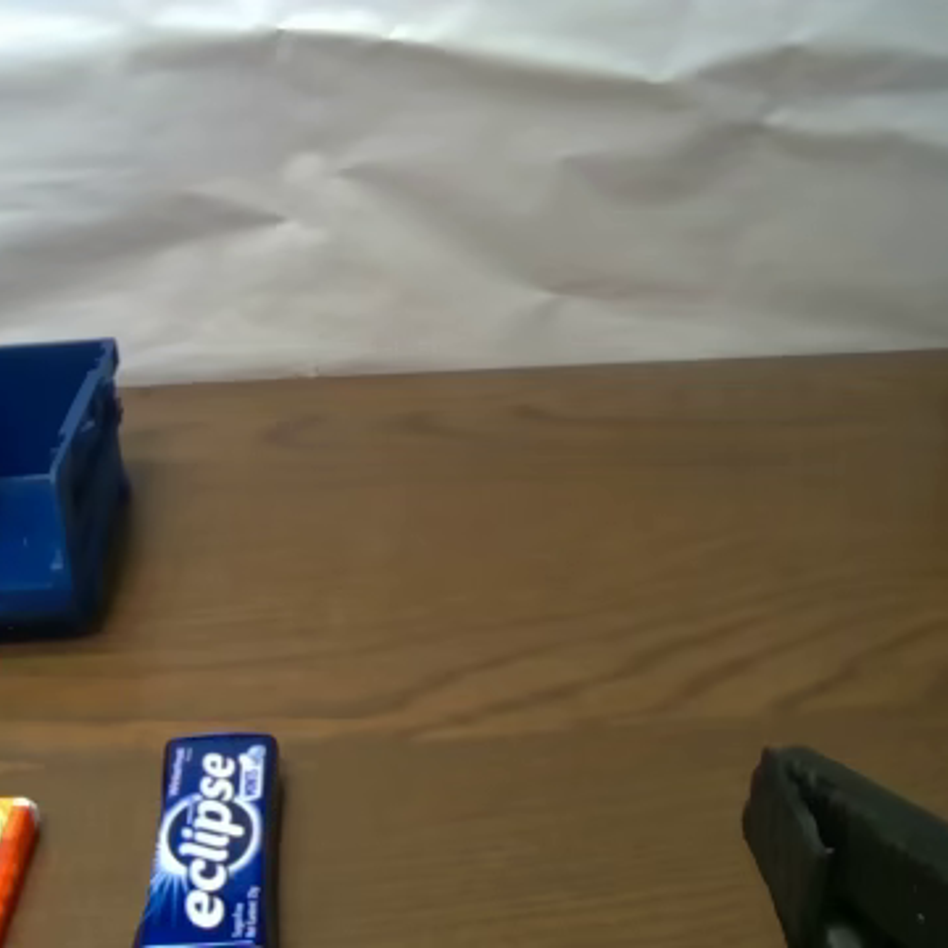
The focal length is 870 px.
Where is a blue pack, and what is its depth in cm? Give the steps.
Pixel: (211, 904)
Opposite edges: (156, 839), (275, 843)
Size in the image = √((275 - 156)² + (843 - 839)²) = 119 px
Physical size ≈ 3.6 cm
Distance = focal length · physical size / size in the image = 870 · 3.6 / 119 = 26.3 cm
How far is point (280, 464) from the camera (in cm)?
51.6
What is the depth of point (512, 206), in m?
0.576
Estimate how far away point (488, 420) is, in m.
0.564
